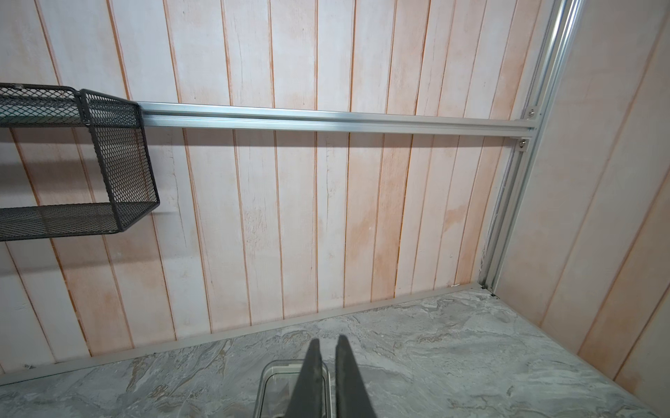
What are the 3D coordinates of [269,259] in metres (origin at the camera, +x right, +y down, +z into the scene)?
(-0.117, 0.085, 0.463)

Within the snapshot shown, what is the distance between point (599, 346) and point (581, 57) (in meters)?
0.516

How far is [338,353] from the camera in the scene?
0.083 metres

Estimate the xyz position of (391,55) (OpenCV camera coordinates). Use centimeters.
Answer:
(10.9, -26.2, 41.4)

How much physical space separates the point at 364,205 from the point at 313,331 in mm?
252

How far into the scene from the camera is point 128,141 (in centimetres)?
29.1

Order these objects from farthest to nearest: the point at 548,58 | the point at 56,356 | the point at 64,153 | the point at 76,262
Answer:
the point at 548,58 → the point at 56,356 → the point at 76,262 → the point at 64,153

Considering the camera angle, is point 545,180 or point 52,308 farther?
point 545,180

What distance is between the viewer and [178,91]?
0.349 m

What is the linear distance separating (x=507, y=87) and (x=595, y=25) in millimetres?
148

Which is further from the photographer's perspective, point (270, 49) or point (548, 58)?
point (548, 58)

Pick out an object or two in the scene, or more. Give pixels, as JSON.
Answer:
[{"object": "clear cup", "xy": [267, 383]}]

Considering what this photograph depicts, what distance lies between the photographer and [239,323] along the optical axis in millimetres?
485

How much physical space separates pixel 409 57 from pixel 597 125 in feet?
1.209

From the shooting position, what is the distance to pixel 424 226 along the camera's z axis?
54.1cm

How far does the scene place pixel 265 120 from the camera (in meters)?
0.360

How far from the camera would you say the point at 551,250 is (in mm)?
509

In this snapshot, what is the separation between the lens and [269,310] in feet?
1.619
